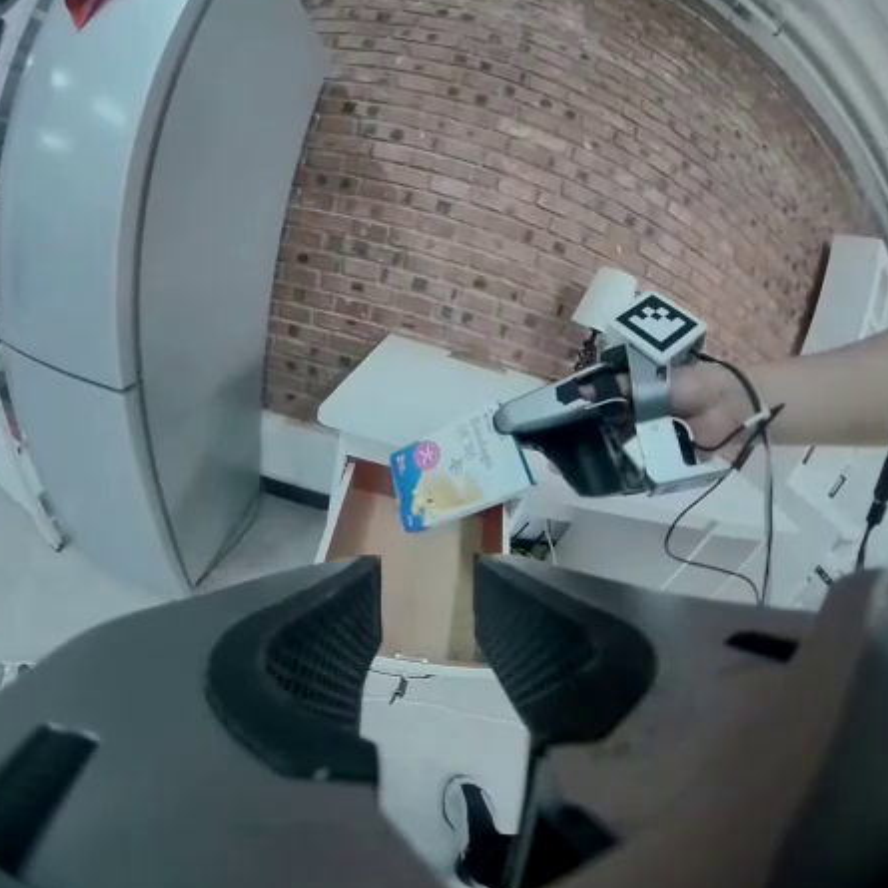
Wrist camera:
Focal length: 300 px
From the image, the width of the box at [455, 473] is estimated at 83 millimetres.
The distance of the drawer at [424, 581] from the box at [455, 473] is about 339 millimetres.
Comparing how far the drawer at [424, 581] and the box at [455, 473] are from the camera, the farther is the drawer.
